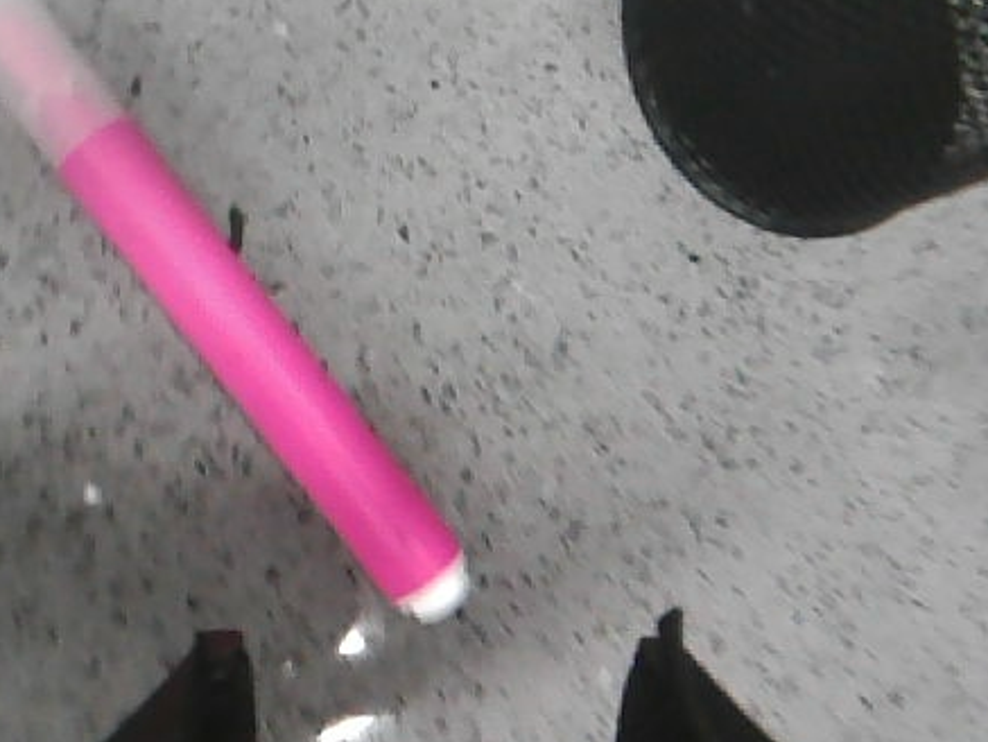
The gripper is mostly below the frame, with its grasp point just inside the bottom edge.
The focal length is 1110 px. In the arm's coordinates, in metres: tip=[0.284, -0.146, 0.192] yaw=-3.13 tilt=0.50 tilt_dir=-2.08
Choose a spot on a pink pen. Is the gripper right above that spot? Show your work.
Pink pen: pixel (116, 173)
Spot straight below the gripper: (306, 611)
Gap right in the image ≈ -0.036 m
Gap up in the image ≈ 0.073 m
Image right, in the arm's axes = (cos(yaw), sin(yaw)) = (cos(-3.13), sin(-3.13)) = (-1.000, -0.012)
Image up, in the arm's axes = (-sin(yaw), cos(yaw)) = (0.012, -1.000)
Move = gap right × image right + gap up × image up = -0.036 × (-1.000, -0.012) + 0.073 × (0.012, -1.000) = (0.037, -0.073) m
New position = tip + move = (0.284, -0.146) + (0.037, -0.073) = (0.321, -0.219) m
Distance to move = √(0.037² + (-0.073)²) = 0.082 m
Lined up (within 0.02 m)? 0.082 ≥ 0.02, so no
